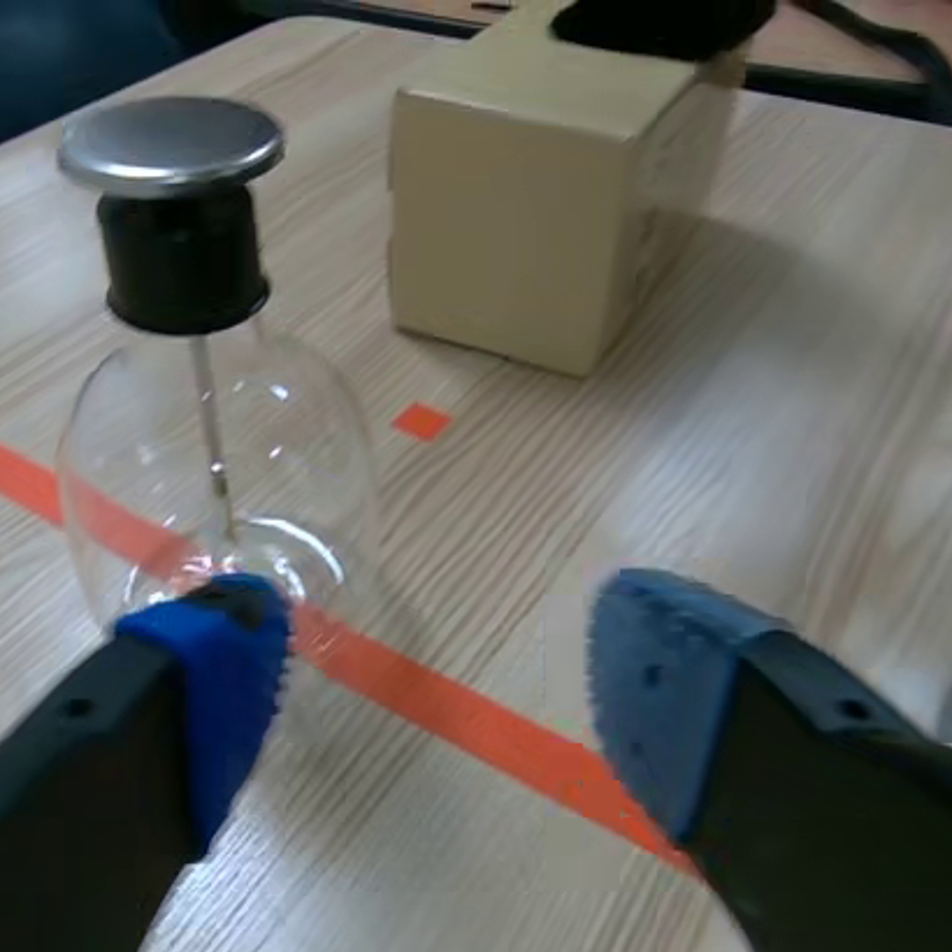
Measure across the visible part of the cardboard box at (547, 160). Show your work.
Physical size ~ 12.5 cm
Endpoints: (487, 350), (583, 47)
Apparent size = sqrt((583 - 487)**2 + (350 - 47)**2) = 318 px
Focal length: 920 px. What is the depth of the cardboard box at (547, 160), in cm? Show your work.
Distance from the camera = focal length * physical size / apparent size = 920 * 12.5 / 318 = 36.2 cm
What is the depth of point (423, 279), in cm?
39.4
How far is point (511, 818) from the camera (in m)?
0.252
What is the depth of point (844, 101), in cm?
60.9
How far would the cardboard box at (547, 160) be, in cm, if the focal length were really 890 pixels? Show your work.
Distance from the camera = focal length * physical size / apparent size = 890 * 12.5 / 318 = 35.0 cm
